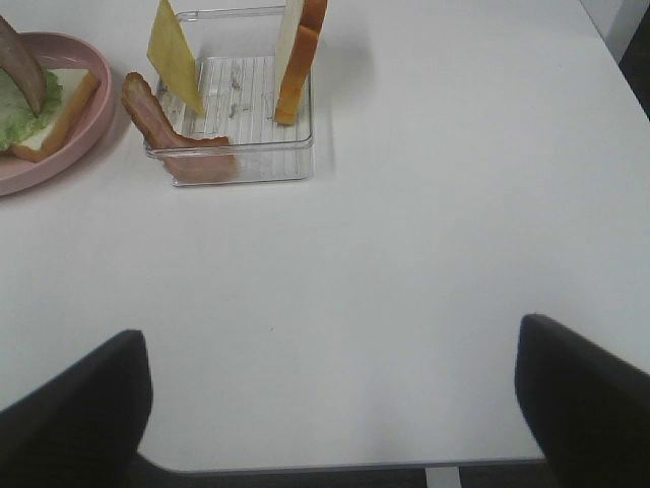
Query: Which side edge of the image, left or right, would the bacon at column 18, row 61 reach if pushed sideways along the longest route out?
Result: right
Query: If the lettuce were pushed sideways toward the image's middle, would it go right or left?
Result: right
